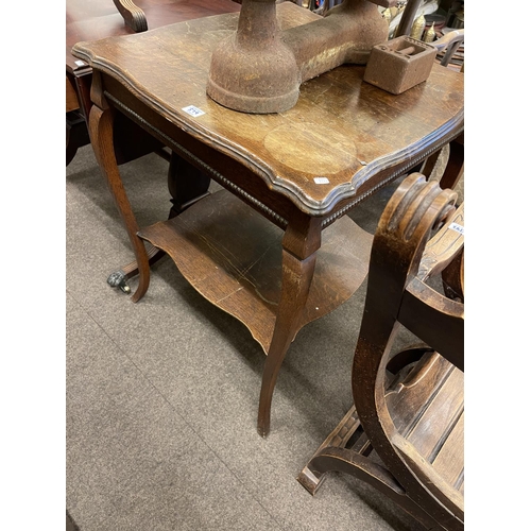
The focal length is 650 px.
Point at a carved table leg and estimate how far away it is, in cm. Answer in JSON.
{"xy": [115, 178], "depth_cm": 162.9}
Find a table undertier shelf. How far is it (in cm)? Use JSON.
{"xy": [255, 260], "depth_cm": 170.4}
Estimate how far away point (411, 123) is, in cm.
131.1
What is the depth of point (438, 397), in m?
1.335
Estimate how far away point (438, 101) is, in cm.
139.2
